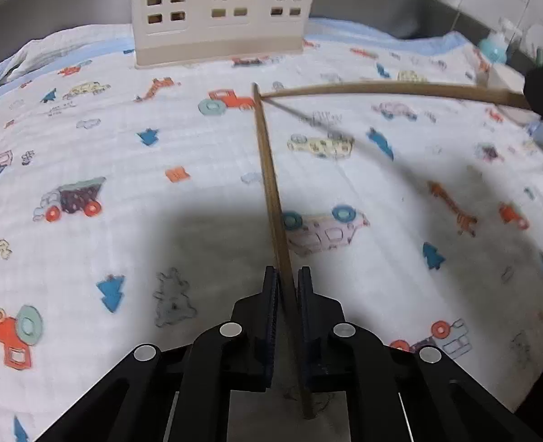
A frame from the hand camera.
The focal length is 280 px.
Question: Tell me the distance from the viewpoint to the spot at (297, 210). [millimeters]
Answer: roughly 156 millimeters

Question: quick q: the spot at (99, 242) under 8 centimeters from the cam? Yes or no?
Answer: no

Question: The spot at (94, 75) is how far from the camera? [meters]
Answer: roughly 0.216 meters

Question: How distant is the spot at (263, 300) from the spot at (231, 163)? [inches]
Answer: roughly 3.9 inches

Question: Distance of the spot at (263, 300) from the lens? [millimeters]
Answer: roughly 97 millimeters

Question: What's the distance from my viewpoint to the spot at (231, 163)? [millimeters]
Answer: roughly 170 millimeters

